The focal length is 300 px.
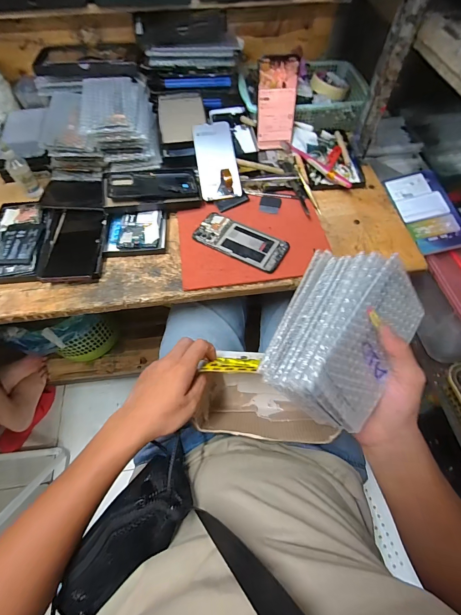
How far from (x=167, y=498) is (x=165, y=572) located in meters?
0.058

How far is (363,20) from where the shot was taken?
0.680 m

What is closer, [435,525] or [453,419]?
[435,525]

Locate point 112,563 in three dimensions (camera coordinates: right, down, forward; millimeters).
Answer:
(-118, 257, 304)

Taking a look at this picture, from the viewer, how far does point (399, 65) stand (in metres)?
0.481

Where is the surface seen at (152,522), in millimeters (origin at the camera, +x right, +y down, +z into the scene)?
(-79, 219, 308)

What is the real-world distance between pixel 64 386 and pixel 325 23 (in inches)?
50.61

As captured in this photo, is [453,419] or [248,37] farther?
[248,37]

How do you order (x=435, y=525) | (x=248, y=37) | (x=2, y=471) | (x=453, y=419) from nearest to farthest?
(x=435, y=525), (x=453, y=419), (x=248, y=37), (x=2, y=471)

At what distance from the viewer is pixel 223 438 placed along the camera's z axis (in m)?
0.436

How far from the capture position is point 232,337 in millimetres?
547

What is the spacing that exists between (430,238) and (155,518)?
58.4cm

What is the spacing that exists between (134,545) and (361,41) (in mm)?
1036

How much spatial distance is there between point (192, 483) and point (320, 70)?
0.827 m

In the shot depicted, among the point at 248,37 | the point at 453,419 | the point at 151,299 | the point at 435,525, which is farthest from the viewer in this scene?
the point at 248,37

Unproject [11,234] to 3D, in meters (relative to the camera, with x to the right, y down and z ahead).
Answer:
(-0.373, -0.124, 0.517)

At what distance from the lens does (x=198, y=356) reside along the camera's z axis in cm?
39.6

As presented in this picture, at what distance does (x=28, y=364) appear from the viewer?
0.936m

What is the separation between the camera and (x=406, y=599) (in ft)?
0.761

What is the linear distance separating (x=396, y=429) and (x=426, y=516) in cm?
10.4

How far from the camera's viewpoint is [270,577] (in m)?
0.231

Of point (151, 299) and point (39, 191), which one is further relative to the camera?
point (39, 191)

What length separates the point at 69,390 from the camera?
3.624 ft
